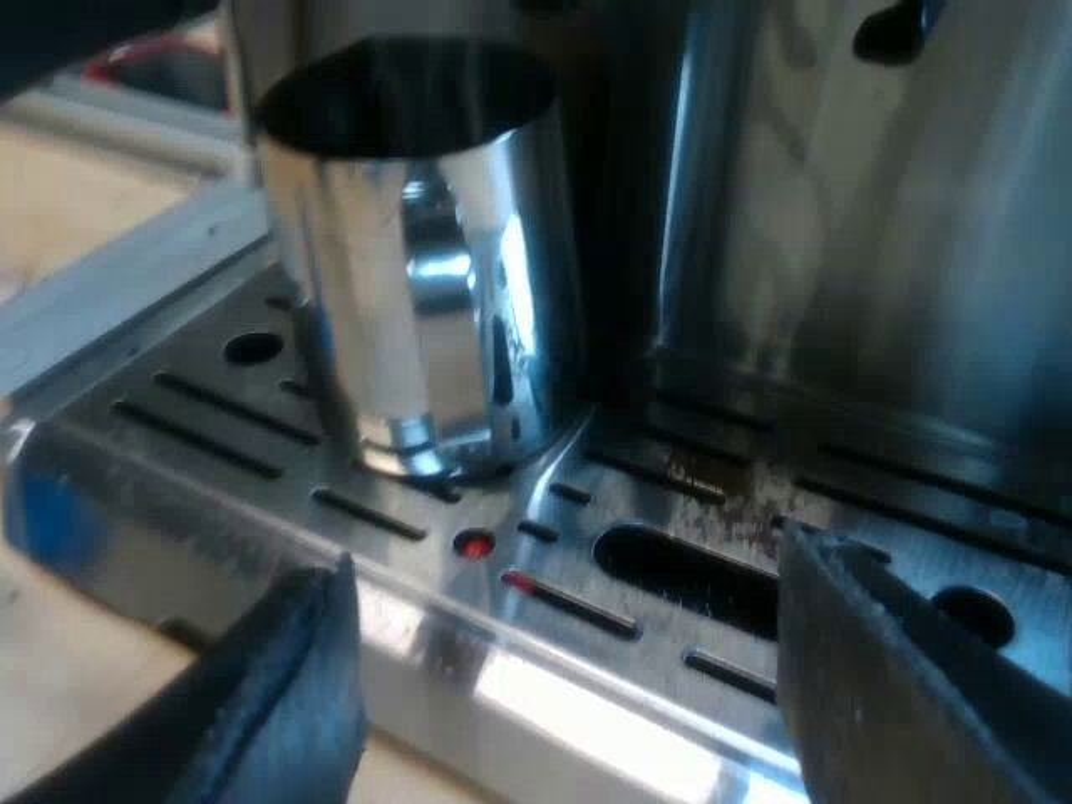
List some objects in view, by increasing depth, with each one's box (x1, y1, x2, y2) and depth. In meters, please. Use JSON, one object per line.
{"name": "stainless steel cup", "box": [256, 37, 583, 476], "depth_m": 0.219}
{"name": "silver espresso machine", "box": [3, 0, 1072, 804], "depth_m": 0.268}

